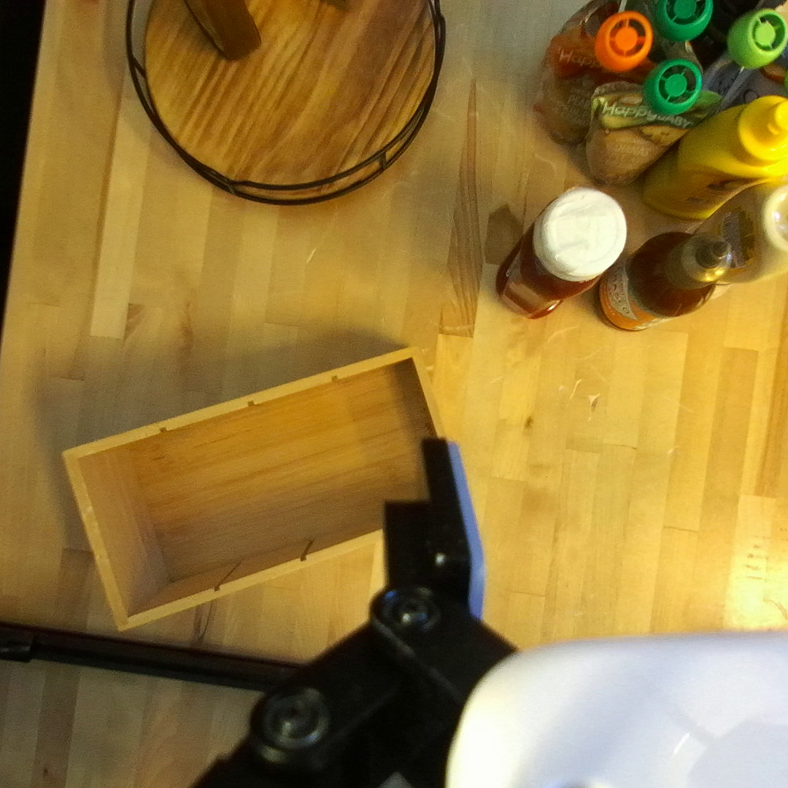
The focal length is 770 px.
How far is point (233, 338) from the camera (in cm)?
62.3
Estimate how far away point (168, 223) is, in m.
0.624
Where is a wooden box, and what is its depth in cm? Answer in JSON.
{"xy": [233, 491], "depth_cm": 61.4}
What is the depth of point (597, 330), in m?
0.612
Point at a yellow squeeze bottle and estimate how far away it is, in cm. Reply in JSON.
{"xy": [735, 152], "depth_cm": 48.7}
